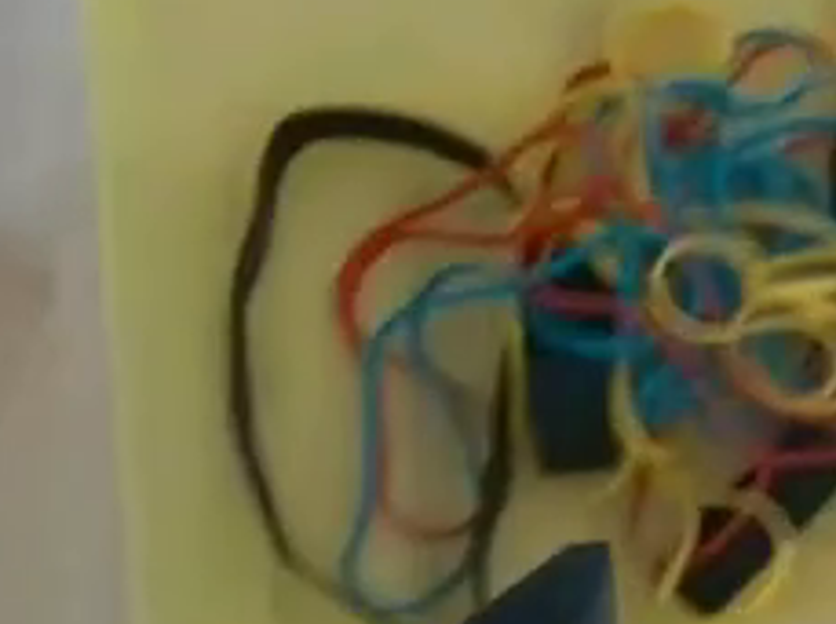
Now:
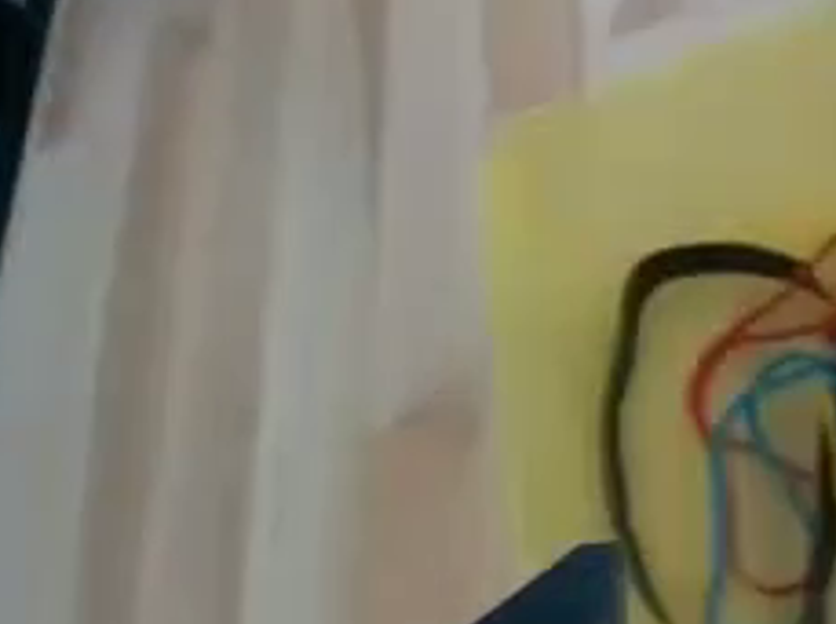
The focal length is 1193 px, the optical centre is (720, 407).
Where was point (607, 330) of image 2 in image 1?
[241, 194]
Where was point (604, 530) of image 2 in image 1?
[225, 441]
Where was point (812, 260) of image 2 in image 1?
[504, 157]
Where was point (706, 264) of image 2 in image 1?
[369, 132]
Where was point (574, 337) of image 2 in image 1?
[192, 196]
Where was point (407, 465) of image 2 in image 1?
out of view
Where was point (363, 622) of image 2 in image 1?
out of view
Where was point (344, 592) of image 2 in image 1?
out of view
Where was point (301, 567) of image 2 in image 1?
out of view
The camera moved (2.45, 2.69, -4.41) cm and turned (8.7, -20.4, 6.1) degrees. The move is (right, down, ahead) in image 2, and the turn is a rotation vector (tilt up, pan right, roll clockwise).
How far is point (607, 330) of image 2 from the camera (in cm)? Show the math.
In image 1: (241, 194)
Lens distortion: small
Without the rotation = (241, 194) rotated by (-8.7, 20.4, -6.1) degrees = (684, 413)
Disparity in y = 413 - 330 = 83 px
Pixels from centre = 413 - 407 = 6 px
Depth = (focal length * move down - pixels from centre * move ahead) / disparity = (1193 * 2.69 - 6 * (-4.41)) / 83 = (3209.17 - (-26.46)) / 83 = 3235.63 / 83 = 39.0 cm
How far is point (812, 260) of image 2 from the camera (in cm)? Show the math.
In image 1: (504, 157)
Lens distortion: small
Without the rotation = (504, 157) rotated by (-8.7, 20.4, -6.1) degrees = (918, 345)
Disparity in x = 918 - 812 = 106 px
Pixels from centre = 918 - 720 = 198 px
Depth = (focal length * move right - pixels from centre * move ahead) / disparity = (1193 * 2.45 - 198 * (-4.41)) / 106 = (2922.85 - (-873.18)) / 106 = 3796.03 / 106 = 35.8 cm
